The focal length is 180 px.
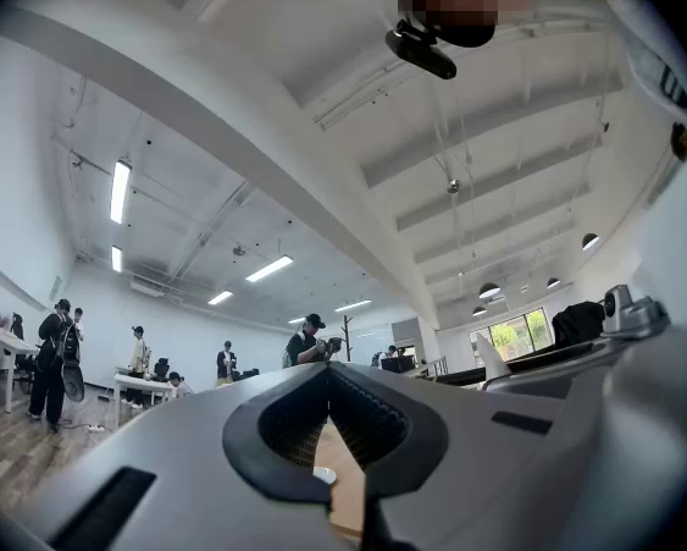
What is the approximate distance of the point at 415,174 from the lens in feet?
9.359

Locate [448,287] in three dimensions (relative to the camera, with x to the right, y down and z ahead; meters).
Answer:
(4.029, 0.465, 6.634)

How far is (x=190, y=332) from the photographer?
15.545 ft

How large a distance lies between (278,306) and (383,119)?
281.21 inches

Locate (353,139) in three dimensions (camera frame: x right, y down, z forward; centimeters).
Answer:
(16.2, -187.1, 221.7)

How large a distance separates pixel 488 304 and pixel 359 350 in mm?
5368

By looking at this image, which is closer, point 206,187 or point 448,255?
point 206,187

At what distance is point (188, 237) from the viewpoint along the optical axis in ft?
10.048

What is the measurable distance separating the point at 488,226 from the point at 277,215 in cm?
512.8

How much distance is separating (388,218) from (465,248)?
2902 mm

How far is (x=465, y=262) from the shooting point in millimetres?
5417

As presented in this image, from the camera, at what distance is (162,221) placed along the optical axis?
8.302 feet

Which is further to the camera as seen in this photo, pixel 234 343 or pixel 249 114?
pixel 234 343

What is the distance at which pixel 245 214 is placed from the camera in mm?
3023

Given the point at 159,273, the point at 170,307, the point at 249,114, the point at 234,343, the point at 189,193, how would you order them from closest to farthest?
the point at 249,114 → the point at 189,193 → the point at 159,273 → the point at 170,307 → the point at 234,343

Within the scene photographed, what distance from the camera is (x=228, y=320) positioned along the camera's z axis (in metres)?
5.894

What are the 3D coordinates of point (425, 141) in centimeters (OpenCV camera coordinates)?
(124.3, -198.2, 228.8)

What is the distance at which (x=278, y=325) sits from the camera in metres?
7.304

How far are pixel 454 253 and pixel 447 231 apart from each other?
1.089 metres

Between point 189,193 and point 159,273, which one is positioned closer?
point 189,193

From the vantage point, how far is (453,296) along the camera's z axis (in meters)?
6.880

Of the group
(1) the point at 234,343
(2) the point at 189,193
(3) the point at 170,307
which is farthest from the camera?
(1) the point at 234,343

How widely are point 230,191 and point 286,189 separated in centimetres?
206.5
